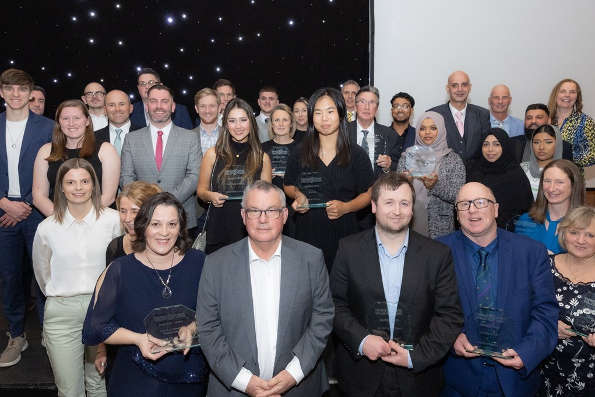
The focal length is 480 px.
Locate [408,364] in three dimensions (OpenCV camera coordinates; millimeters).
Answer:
(459, 688, 2007)

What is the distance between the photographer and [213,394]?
2.09 m

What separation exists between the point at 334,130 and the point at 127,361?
176 cm

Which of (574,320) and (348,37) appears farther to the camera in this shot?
(348,37)

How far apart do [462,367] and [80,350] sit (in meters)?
1.91

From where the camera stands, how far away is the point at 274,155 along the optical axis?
353cm

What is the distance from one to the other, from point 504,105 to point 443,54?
58.7 inches

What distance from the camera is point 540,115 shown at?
4.23 meters

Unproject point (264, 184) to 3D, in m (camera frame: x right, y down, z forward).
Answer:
(-0.14, -0.06, 2.07)

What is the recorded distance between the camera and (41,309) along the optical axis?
3248 millimetres

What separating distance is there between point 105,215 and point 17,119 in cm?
142

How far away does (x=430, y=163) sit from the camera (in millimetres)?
3228

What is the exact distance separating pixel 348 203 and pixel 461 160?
106 cm

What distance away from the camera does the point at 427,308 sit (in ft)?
6.85

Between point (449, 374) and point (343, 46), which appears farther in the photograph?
point (343, 46)

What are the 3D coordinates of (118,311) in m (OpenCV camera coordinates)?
(-0.77, 0.48, 2.08)

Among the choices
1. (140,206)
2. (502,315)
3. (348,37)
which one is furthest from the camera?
(348,37)

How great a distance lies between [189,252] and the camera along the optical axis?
2193mm

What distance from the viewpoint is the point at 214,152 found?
3242 millimetres

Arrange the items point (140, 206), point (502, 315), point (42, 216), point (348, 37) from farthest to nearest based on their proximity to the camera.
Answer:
point (348, 37), point (42, 216), point (140, 206), point (502, 315)

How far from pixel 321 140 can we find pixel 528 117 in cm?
229

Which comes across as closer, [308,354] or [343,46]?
[308,354]

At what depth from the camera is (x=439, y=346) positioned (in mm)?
2025
